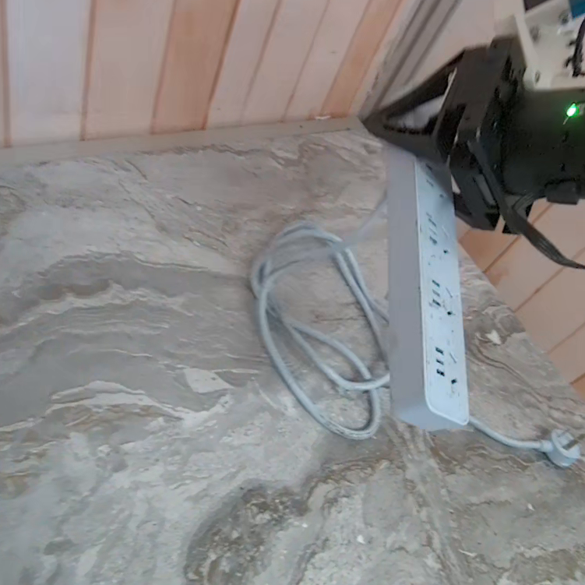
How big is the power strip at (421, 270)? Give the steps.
True size ≈ 16.8 cm
Edges: (414, 156), (432, 430)
Size in the image = sqrt((432 - 414)^2 + (430 - 156)^2) = 275 px
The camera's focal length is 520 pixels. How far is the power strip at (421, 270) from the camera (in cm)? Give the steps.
Depth = focal length * true size / size in the image = 520 * 16.8 / 275 = 31.8 cm
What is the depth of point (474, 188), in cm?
31.3
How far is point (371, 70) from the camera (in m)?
0.66
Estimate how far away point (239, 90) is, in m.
0.54
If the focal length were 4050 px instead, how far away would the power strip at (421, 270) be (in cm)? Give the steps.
Depth = focal length * true size / size in the image = 4050 * 16.8 / 275 = 247.4 cm
